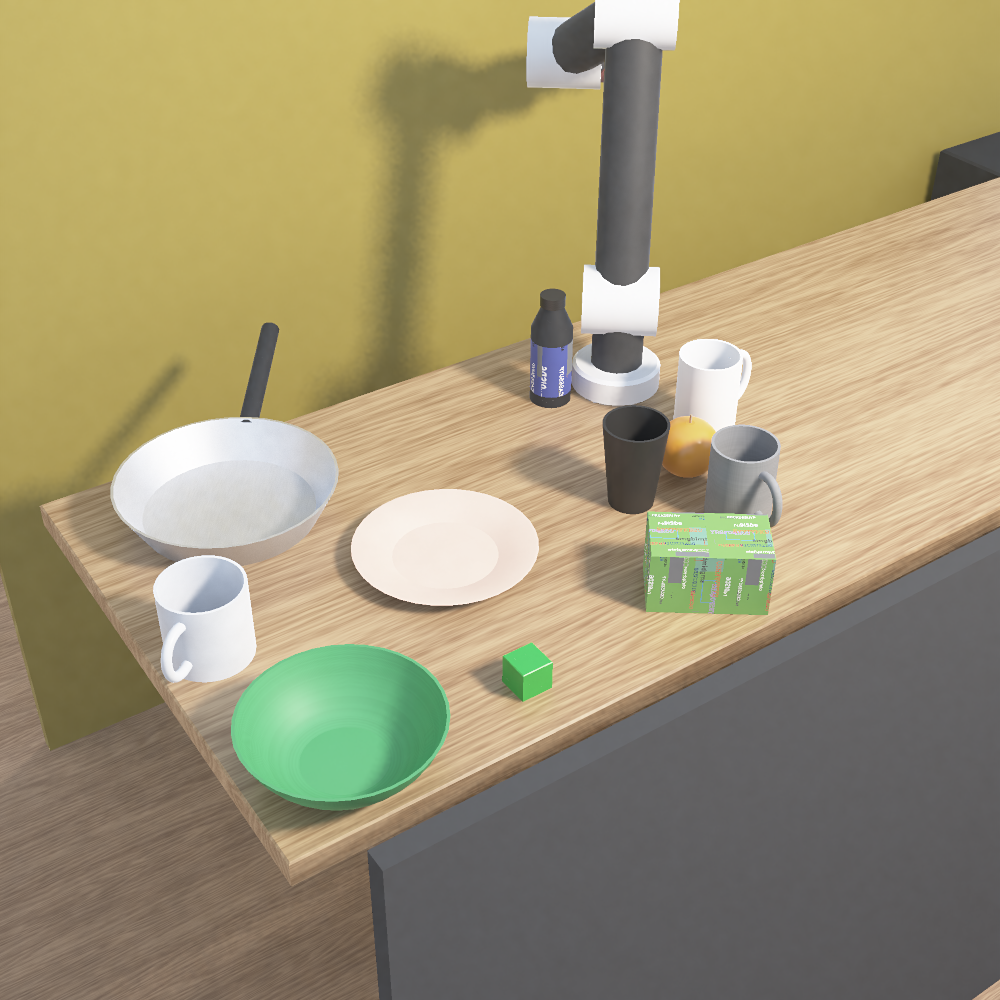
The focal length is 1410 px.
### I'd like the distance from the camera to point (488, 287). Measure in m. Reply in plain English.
Point (488, 287) is at a depth of 2.11 m.

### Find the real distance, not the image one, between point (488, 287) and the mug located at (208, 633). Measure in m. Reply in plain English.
Between point (488, 287) and the mug located at (208, 633), the distance is 0.97 m.

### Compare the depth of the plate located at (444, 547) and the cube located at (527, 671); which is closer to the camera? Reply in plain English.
Comparing how far the plate located at (444, 547) and the cube located at (527, 671) are from the camera, the nearer is the cube.

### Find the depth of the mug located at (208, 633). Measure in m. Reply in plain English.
Along the camera's viewing axis, the mug located at (208, 633) is 1.28 m out.

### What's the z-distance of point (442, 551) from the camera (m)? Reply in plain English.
In this image, the depth of point (442, 551) is roughly 1.47 m.

